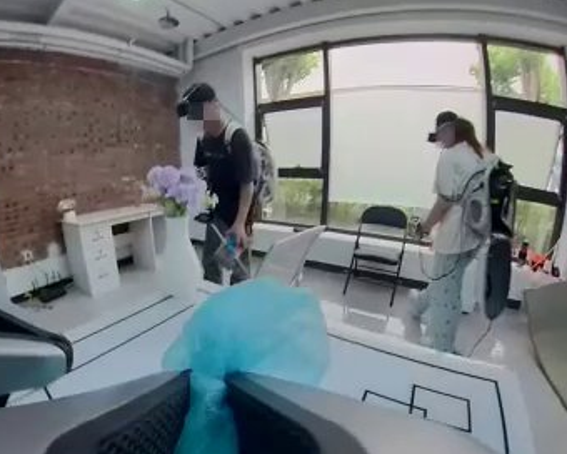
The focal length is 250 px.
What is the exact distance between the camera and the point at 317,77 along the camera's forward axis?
9.558 feet

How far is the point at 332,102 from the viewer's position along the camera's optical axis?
2928 mm

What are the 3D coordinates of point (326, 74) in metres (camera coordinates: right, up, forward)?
(0.560, 1.768, 2.833)

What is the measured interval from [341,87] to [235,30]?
1.435 m

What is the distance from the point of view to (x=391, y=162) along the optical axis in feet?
9.283

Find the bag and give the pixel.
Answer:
(244, 327)

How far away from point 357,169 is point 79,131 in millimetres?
3152

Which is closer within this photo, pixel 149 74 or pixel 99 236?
pixel 99 236

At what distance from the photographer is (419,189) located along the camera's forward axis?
2.755m

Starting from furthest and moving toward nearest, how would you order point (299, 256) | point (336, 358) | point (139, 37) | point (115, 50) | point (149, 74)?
point (149, 74) → point (139, 37) → point (115, 50) → point (299, 256) → point (336, 358)

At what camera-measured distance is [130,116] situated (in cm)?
266.7

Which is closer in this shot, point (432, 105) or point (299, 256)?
point (299, 256)

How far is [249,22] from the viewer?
2.628m

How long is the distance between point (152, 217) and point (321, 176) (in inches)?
81.99

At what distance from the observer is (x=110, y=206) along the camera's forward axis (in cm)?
255.2

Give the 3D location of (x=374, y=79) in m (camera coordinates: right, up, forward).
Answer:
(1.072, 1.634, 2.712)

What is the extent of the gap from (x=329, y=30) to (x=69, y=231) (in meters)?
3.413

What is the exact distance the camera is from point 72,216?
1931mm
